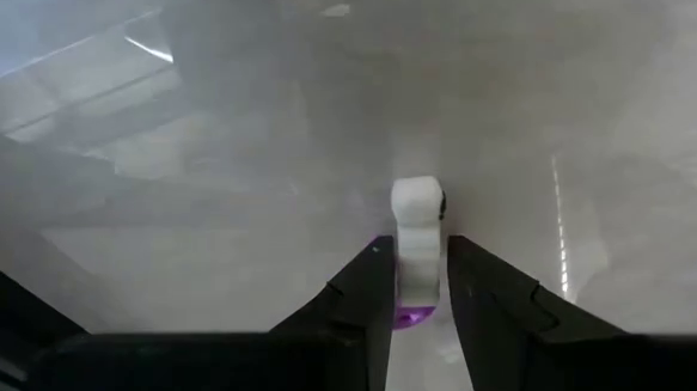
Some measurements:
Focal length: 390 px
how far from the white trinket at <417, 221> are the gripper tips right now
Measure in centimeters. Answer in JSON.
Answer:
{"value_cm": 1.5}
